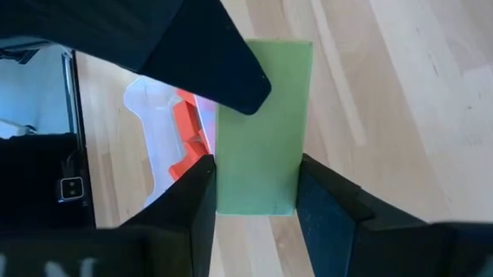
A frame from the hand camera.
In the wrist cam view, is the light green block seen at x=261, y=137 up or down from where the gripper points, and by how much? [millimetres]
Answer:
Up by 19 millimeters.
